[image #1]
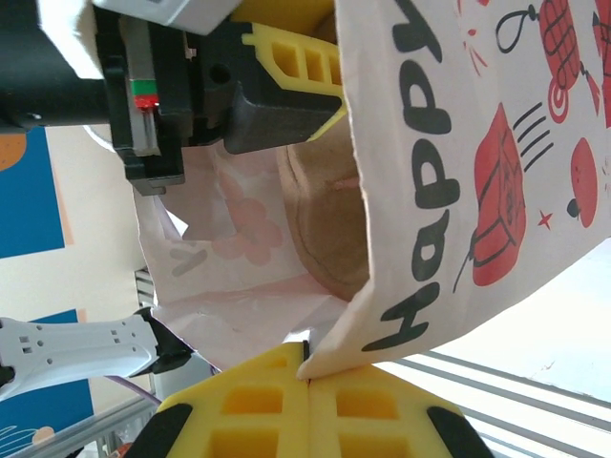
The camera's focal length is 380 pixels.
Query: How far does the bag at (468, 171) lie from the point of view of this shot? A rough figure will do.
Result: I'd say 81 mm.
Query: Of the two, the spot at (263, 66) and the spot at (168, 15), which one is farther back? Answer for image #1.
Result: Probably the spot at (263, 66).
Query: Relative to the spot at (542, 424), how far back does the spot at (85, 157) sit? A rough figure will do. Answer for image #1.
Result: That's about 448 mm.
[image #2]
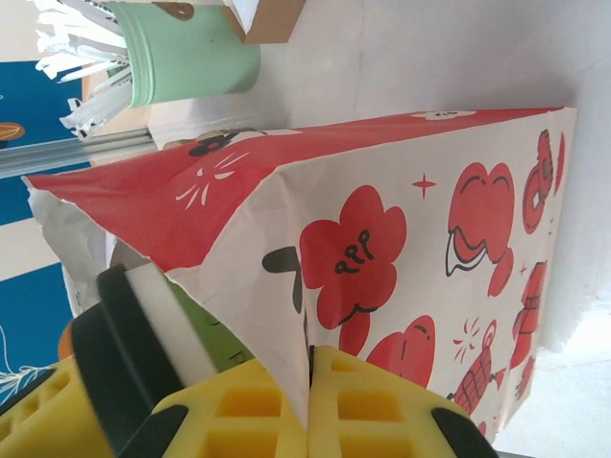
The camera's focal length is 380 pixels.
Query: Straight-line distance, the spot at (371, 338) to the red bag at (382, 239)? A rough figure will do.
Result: 33 mm
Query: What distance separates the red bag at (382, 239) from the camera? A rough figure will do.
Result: It's roughly 115 mm from the lens.
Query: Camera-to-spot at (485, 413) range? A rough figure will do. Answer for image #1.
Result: I'd say 325 mm.
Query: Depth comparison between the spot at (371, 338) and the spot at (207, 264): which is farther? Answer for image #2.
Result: The spot at (371, 338), I'd say.
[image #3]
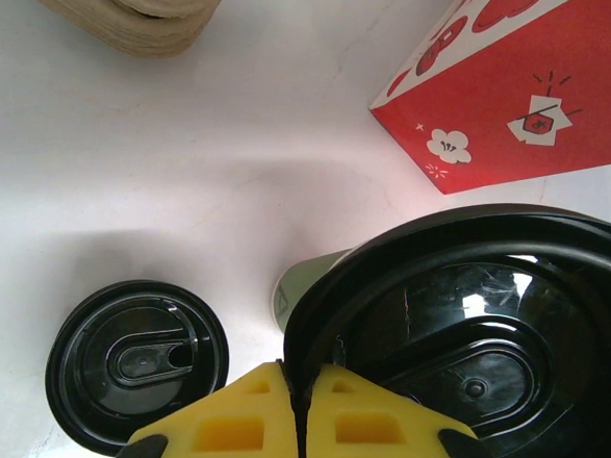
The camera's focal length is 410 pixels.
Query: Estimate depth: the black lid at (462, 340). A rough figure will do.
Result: I'd estimate 104 mm.
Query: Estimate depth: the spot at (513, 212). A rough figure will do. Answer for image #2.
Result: Its depth is about 185 mm.
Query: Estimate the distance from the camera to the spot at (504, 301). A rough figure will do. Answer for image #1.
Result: About 100 mm from the camera.
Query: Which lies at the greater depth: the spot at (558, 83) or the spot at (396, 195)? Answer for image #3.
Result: The spot at (396, 195), by depth.
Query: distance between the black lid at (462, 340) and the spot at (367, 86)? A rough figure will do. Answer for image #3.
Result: My estimate is 296 mm.
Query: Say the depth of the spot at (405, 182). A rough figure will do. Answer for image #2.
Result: Roughly 118 mm from the viewpoint.
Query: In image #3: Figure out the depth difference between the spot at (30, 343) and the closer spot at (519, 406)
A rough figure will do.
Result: by 126 mm
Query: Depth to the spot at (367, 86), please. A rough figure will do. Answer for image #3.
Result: Approximately 358 mm.
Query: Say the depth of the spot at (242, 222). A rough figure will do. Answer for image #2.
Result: It's roughly 79 mm from the lens.
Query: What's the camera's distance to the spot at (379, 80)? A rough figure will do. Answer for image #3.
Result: 364 mm, roughly.
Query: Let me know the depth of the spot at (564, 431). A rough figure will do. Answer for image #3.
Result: Approximately 110 mm.
